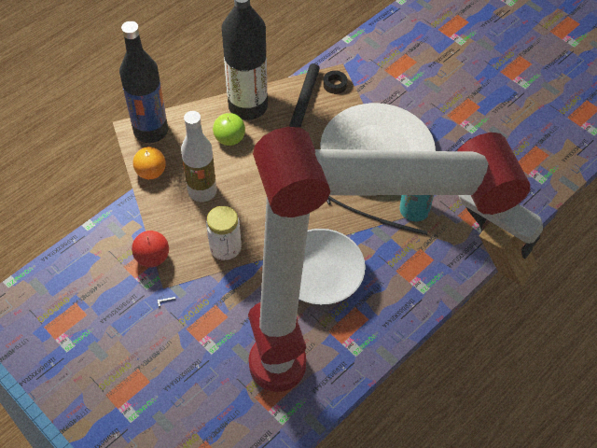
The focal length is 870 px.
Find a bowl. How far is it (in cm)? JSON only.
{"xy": [330, 267], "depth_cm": 170.9}
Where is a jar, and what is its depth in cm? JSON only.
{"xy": [224, 232], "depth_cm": 163.5}
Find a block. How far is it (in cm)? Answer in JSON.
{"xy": [507, 254], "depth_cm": 143.2}
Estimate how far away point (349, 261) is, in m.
1.70
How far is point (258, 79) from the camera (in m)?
1.82
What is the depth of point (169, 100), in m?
3.00
